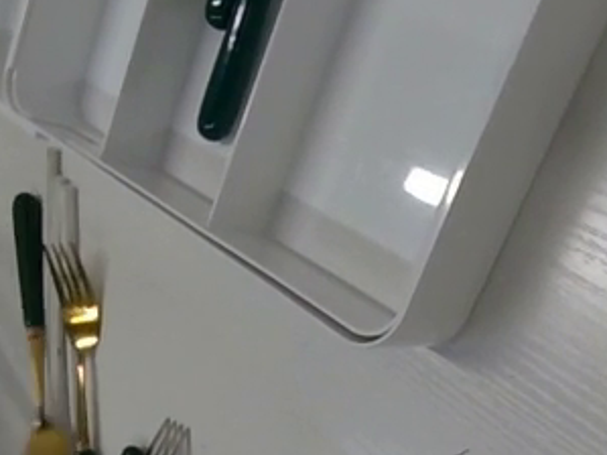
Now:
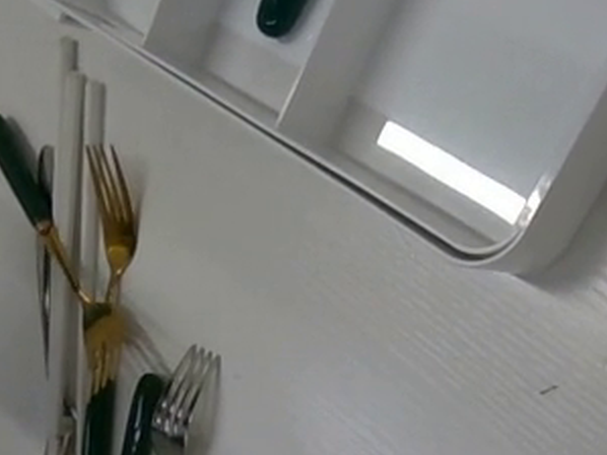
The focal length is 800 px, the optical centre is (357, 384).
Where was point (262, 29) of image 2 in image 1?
[203, 132]
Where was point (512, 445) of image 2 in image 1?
out of view
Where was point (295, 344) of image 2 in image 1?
[249, 416]
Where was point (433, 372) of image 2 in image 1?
[364, 439]
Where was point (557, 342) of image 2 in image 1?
[465, 408]
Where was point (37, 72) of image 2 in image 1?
[32, 175]
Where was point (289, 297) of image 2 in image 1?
[242, 373]
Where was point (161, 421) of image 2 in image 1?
out of view
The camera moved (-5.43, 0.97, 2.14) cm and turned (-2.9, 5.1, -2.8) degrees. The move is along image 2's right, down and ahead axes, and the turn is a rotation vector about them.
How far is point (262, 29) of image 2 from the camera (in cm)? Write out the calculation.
Same point in image 1: (203, 132)
Lens distortion: small
With the camera's turn undone = (203, 132) rotated by (2.9, -5.1, 2.8) degrees = (138, 72)
Shift in x = 138 − 262 = -124 px
Pixels from centre = 138 − 357 = -219 px
Depth = (focal length × move right − pixels from centre × move ahead) / shift = (800 × (-5.43) − (-219) × 2.14) / (-124) = (-4344 − (-468.66)) / (-124) = -3875.34 / (-124) = 31.3 cm
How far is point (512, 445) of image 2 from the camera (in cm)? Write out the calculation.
Same point in image 1: out of view, so can't triangulate
Depth ≈ 28.0 cm
